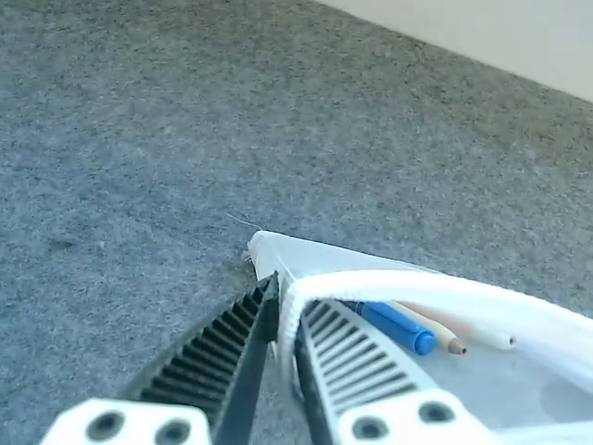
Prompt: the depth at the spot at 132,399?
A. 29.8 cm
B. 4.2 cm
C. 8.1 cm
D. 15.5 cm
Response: C. 8.1 cm

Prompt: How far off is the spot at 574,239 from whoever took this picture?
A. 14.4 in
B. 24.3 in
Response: A. 14.4 in

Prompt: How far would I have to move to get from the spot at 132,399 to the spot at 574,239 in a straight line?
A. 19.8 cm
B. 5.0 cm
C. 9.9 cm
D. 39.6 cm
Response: D. 39.6 cm

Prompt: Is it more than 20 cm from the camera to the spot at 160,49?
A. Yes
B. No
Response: A. Yes

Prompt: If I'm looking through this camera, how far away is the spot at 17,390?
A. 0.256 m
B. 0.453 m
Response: A. 0.256 m

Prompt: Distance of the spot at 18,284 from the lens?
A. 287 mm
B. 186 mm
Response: A. 287 mm

